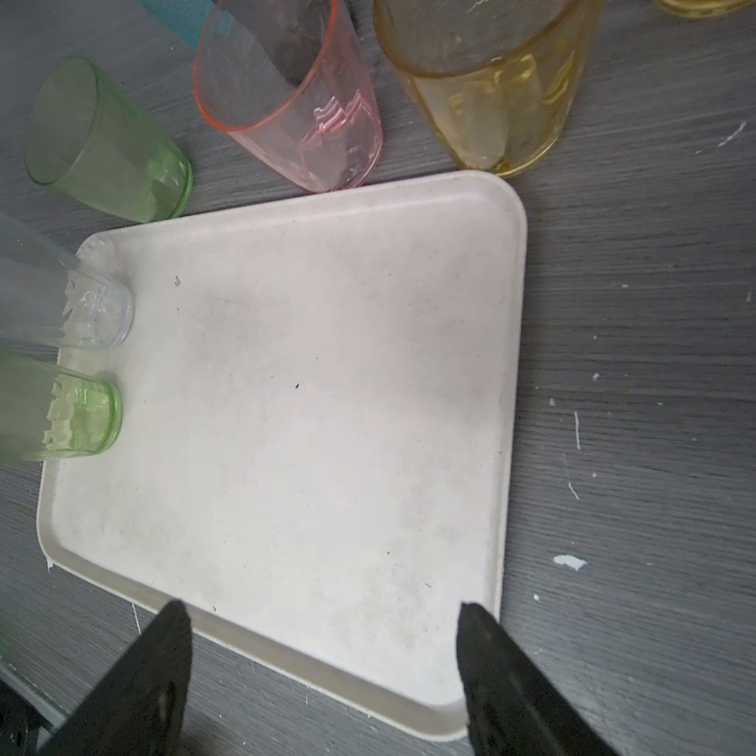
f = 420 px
Input: For the gripper to line up with the tall green tumbler located at <100, 153>, what vertical move in the gripper's own frame is needed?
Output: up: 8.8 cm
Input: How far forward until the jaws are level with the tall green tumbler located at <100, 153>?
Output: 23.7 cm
Input: Which way is the tray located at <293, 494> from the fingertips, left or right, and how far?
Output: left: 2.6 cm
Input: How far left or right should I steer the arm to line up with the tall green tumbler located at <100, 153>?
Output: left: 15.0 cm
